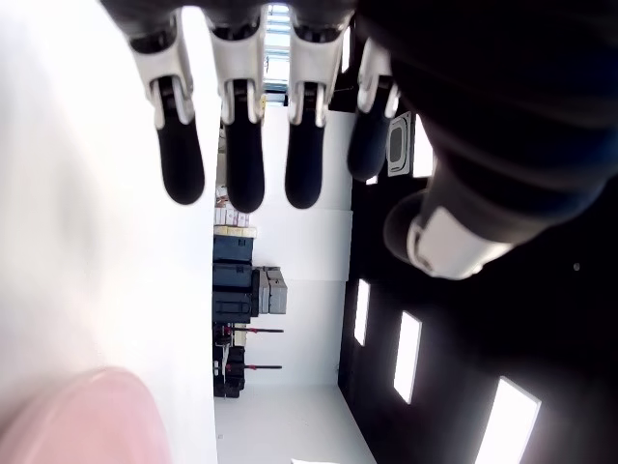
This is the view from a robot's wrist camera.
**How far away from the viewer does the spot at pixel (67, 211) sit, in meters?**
About 0.117 m

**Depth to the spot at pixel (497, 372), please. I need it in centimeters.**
About 244.7 cm

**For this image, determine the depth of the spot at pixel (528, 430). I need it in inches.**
About 73.2 in

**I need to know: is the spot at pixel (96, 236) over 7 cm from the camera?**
Yes

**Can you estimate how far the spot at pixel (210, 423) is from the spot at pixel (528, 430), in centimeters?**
About 213.3 cm

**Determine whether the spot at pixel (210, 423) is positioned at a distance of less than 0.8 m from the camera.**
Yes

